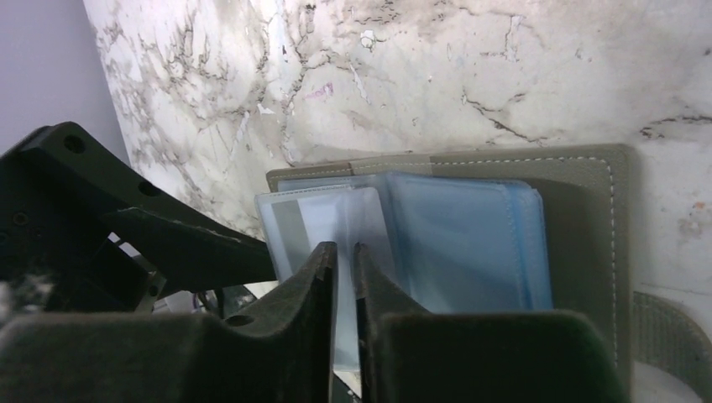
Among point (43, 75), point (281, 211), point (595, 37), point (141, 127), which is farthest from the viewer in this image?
point (43, 75)

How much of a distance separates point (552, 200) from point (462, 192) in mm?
25

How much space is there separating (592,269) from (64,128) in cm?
20.0

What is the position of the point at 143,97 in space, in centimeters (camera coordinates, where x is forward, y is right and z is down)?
(41.9, -24.9, -12.3)

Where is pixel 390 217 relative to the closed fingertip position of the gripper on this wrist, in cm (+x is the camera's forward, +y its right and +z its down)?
(-0.5, 1.8, -1.3)

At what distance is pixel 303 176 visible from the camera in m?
0.174

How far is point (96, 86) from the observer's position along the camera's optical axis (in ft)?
1.885

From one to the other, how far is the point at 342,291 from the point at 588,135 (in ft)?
0.342

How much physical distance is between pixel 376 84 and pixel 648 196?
0.318 feet

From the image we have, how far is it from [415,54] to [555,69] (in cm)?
4.8

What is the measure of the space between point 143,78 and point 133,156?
0.229 m

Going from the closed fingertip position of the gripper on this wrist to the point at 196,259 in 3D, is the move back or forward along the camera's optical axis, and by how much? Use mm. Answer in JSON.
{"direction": "forward", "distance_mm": 25}

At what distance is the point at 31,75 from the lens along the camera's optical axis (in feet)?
1.716

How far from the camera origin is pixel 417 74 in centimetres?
12.9

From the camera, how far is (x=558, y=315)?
3.4 centimetres

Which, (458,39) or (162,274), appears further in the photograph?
(162,274)

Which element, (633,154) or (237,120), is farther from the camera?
(237,120)

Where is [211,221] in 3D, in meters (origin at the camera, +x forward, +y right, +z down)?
(0.170, -0.069, 0.008)

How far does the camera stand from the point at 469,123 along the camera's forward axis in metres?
0.120

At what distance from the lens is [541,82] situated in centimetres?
10.0

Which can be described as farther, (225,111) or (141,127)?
(141,127)

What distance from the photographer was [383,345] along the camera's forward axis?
0.036 meters

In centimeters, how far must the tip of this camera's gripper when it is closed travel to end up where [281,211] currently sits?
3.3

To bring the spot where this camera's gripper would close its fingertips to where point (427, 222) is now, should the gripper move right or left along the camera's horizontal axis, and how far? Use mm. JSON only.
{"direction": "right", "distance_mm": 30}

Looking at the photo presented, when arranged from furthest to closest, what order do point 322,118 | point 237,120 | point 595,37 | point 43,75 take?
point 43,75, point 237,120, point 322,118, point 595,37

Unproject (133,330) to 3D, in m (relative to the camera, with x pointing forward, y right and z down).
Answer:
(0.033, -0.021, 0.012)

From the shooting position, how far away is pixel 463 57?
11.5 cm
